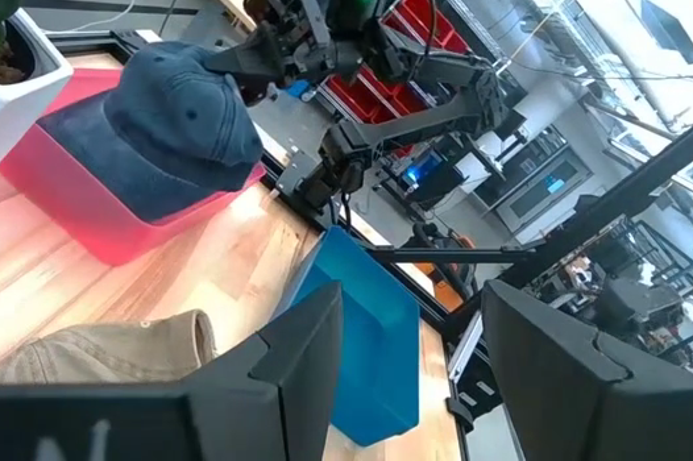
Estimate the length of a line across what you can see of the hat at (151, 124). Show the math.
Physical size ≈ 13.7 cm
Endpoints: (120, 79), (203, 198)
Size in the image = √((203 - 120)² + (198 - 79)²) = 145 px
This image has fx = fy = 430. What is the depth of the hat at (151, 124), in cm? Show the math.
Depth = focal length · physical size / size in the image = 430 · 13.7 / 145 = 40.6 cm
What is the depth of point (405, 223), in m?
3.896
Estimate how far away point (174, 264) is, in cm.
44.2
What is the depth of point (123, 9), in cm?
267.6
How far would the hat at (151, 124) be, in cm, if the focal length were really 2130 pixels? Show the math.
Depth = focal length · physical size / size in the image = 2130 · 13.7 / 145 = 201.2 cm
